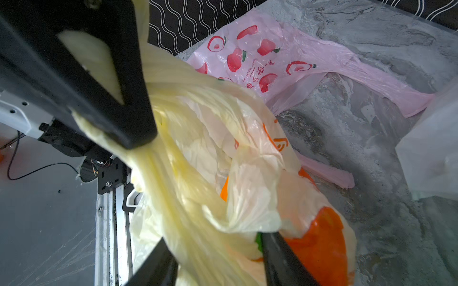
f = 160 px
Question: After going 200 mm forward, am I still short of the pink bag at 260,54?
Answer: yes

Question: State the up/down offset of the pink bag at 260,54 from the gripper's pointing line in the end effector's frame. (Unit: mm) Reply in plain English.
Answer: You need 88 mm up.

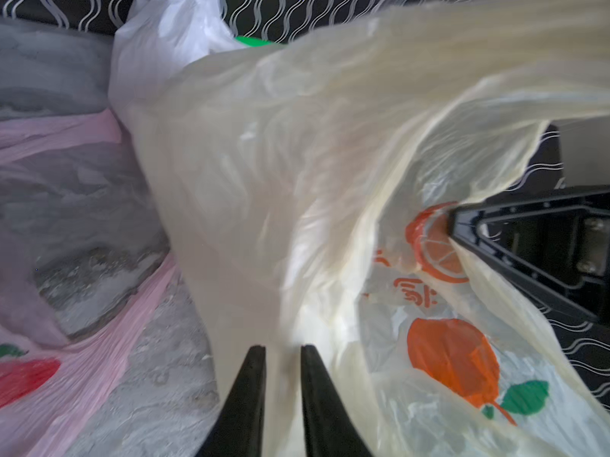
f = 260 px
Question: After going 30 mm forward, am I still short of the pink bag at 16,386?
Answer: yes

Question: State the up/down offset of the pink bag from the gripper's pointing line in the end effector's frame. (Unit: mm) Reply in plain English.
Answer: You need 127 mm down.

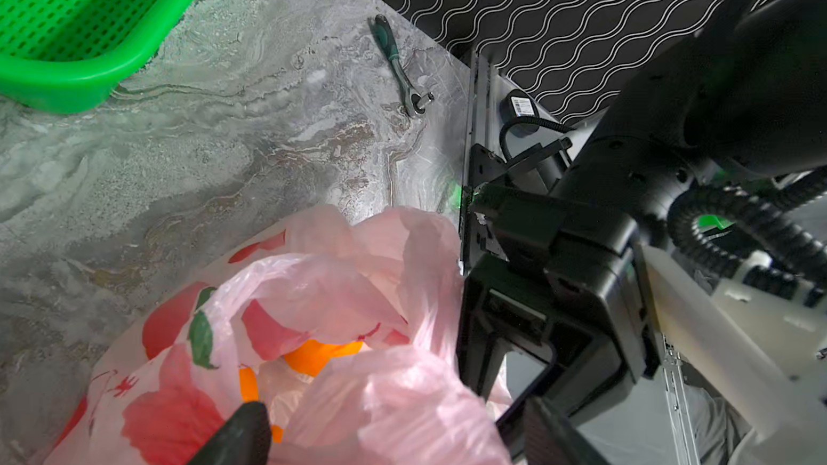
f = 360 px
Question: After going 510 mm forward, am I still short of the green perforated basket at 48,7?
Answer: no

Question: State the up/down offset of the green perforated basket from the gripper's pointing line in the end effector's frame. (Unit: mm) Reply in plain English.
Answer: You need 102 mm up.

